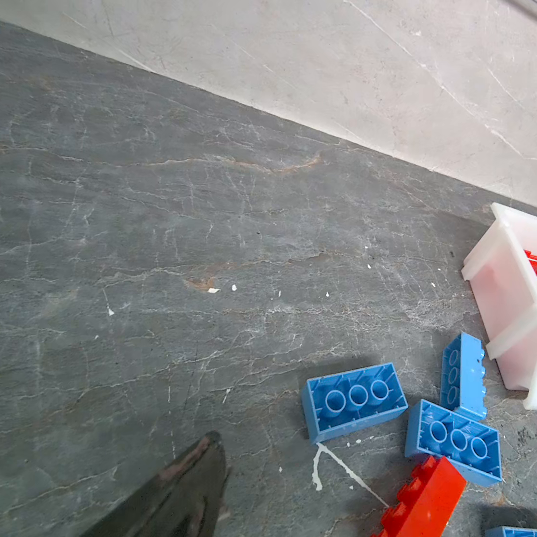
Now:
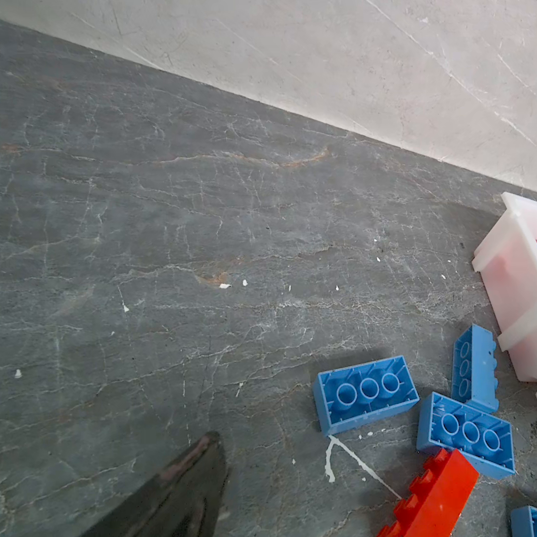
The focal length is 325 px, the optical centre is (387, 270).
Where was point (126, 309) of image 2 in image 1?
[111, 312]
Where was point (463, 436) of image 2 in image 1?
[451, 444]
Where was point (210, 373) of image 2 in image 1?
[197, 379]
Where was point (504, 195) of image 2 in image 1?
[493, 206]
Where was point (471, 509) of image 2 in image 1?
[458, 517]
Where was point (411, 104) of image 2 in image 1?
[403, 114]
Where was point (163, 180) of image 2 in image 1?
[152, 182]
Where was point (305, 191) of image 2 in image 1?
[297, 197]
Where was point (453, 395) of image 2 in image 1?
[441, 403]
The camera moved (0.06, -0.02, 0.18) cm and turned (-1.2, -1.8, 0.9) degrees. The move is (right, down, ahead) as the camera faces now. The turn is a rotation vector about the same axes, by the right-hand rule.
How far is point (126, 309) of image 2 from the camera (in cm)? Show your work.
Match in image 1: (111, 312)
Lens distortion: small
Without the rotation = (111, 312) rotated by (1.2, 1.8, -0.9) degrees = (129, 308)
Shift in x = 129 - 126 = 3 px, too small to triangulate
Depth by eye: about 20.8 cm
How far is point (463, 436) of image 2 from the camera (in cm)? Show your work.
Match in image 1: (451, 444)
Lens distortion: small, but non-square pixels can throw off triangulation
Depth by eye: about 21.8 cm
